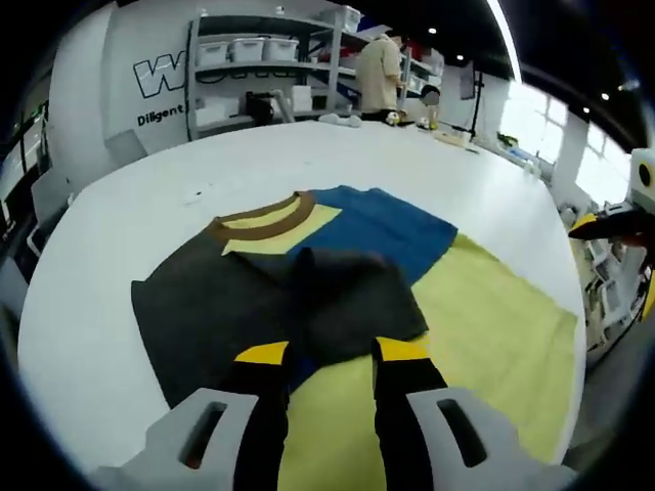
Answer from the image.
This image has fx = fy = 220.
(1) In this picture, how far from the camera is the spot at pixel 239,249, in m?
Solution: The spot at pixel 239,249 sits 0.203m from the camera.
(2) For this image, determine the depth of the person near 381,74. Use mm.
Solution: The person near 381,74 is at a depth of 1286mm.
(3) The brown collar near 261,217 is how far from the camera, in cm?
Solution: From where the picture was taken, the brown collar near 261,217 is about 24.9cm away.
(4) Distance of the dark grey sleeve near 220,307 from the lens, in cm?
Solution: The z-distance from the camera to the dark grey sleeve near 220,307 is 14.9cm.
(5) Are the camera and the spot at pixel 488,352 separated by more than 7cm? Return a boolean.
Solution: true
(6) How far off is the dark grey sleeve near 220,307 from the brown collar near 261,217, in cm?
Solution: The vector from the brown collar near 261,217 to the dark grey sleeve near 220,307 has a length of 12.9cm.
